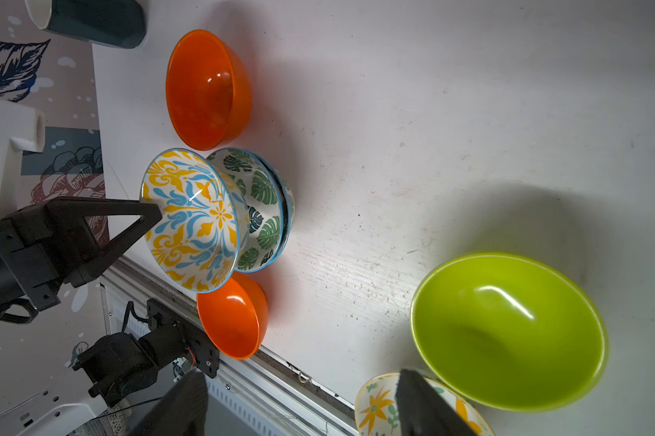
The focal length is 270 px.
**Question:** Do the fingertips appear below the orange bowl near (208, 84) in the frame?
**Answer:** Yes

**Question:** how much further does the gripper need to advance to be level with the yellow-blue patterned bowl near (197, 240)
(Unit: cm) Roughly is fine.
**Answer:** 18

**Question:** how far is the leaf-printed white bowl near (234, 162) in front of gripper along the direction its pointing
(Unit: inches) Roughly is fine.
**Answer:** 8

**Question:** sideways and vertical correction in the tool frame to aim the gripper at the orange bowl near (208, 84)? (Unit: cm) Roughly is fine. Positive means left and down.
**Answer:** 11, -9

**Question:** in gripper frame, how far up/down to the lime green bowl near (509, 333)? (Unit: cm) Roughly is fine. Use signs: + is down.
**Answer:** 8

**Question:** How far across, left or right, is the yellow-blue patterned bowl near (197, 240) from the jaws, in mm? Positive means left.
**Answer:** 107

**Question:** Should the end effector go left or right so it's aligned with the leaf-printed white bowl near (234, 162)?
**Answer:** left

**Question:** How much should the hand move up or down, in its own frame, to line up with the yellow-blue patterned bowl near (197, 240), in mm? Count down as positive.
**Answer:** 42

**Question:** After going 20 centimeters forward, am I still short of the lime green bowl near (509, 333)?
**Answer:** No

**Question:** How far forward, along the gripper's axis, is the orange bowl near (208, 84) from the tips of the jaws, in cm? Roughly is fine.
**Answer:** 30

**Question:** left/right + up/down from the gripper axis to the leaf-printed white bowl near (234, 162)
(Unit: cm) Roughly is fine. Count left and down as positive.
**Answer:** 6, -3

